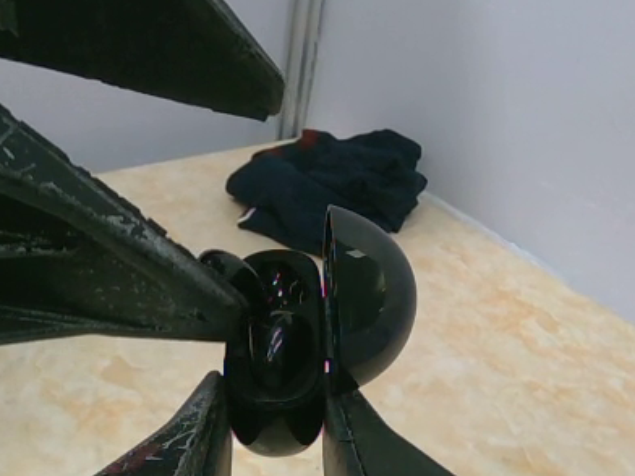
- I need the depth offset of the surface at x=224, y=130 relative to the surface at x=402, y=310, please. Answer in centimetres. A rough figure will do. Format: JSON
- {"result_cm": 79}
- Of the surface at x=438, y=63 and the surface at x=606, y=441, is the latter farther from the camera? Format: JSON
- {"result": false}
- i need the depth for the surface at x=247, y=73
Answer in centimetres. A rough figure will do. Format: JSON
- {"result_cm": 16}
